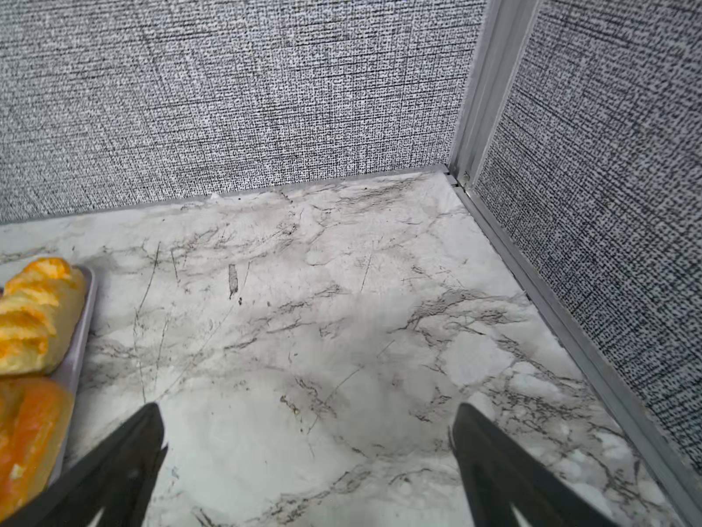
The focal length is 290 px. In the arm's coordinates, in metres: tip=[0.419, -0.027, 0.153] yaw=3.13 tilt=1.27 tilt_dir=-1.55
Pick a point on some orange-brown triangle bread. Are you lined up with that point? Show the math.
Orange-brown triangle bread: pixel (13, 341)
Where the gripper would land if it went straight down: (324, 501)
Offset right in the picture ≈ -0.249 m
Offset up in the picture ≈ 0.095 m
Picture right, in the arm's axes = (cos(yaw), sin(yaw)) = (cos(3.13), sin(3.13)) = (-1.000, 0.012)
Picture up, in the arm's axes = (-sin(yaw), cos(yaw)) = (-0.012, -1.000)
Move = offset right × picture right + offset up × picture up = -0.249 × (-1.000, 0.012) + 0.095 × (-0.012, -1.000) = (0.248, -0.098) m
New position = tip + move = (0.419, -0.027) + (0.248, -0.098) = (0.667, -0.125) m
Distance to move = √(0.248² + (-0.098)²) = 0.267 m
Lined up (within 0.02 m)? 0.267 ≥ 0.02, so no
